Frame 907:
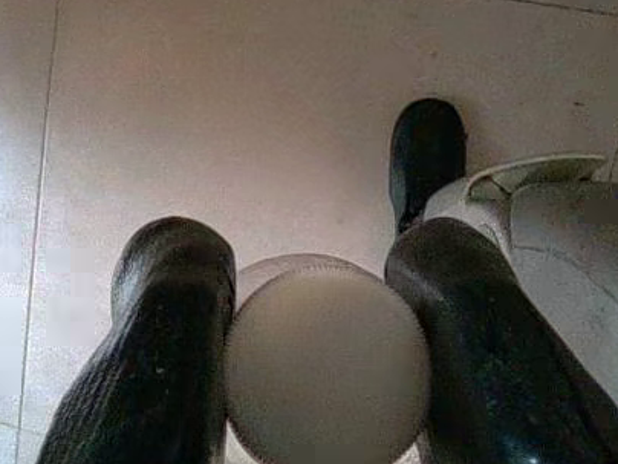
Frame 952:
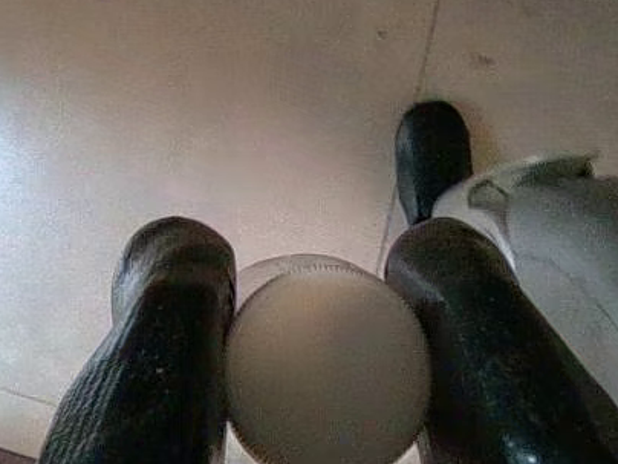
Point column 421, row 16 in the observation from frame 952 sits 61 cm from the camera.
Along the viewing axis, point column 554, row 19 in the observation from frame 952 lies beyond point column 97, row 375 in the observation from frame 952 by 52 cm.
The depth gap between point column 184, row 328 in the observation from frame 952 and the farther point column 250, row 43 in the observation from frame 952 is 57 cm.
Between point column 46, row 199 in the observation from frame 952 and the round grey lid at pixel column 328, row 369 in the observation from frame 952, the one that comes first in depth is the round grey lid at pixel column 328, row 369 in the observation from frame 952.
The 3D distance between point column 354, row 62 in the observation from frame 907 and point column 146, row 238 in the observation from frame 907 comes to 55 cm.
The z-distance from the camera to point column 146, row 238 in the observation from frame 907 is 10 cm.
